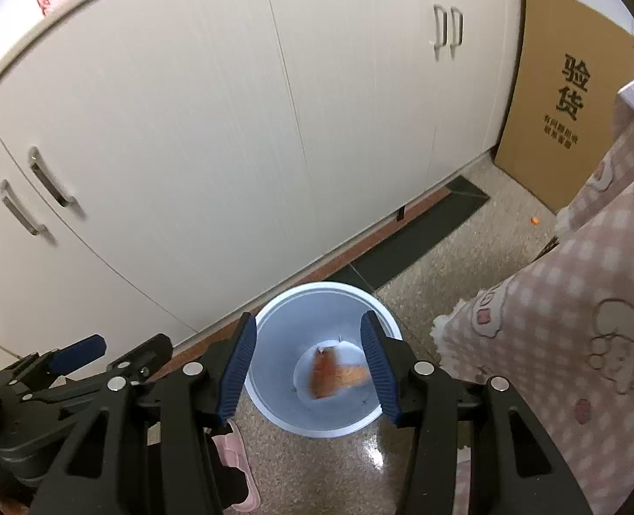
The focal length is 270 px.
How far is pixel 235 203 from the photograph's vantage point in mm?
413

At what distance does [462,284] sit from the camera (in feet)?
2.157

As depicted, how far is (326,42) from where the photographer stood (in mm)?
288

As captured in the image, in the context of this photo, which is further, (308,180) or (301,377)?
(301,377)

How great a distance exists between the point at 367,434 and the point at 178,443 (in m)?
0.592

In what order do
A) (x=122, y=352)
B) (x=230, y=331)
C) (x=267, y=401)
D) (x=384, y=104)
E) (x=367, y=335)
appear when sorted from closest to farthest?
(x=367, y=335) → (x=267, y=401) → (x=384, y=104) → (x=122, y=352) → (x=230, y=331)

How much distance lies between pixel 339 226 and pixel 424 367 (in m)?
0.567

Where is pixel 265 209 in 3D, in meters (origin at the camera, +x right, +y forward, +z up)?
(-0.091, 0.462, 0.084)

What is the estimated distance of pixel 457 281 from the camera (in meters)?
0.666

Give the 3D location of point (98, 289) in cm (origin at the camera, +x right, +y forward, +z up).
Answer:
(-37.5, 34.4, -5.8)

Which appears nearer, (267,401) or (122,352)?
(267,401)

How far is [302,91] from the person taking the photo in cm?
33.4

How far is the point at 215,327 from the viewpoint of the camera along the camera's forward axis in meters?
0.637

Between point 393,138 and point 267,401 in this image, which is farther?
point 393,138

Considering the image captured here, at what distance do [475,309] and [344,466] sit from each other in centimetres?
48.1

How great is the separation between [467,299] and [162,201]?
0.722 metres

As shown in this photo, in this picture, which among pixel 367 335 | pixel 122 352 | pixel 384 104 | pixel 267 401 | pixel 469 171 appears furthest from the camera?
pixel 469 171

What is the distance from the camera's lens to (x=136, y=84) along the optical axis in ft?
0.654

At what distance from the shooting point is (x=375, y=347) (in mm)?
99

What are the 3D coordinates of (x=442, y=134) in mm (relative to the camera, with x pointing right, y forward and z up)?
(338, 603, 325)

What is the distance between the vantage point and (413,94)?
0.448 m

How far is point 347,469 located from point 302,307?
40.0 cm

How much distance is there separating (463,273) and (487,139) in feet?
1.795
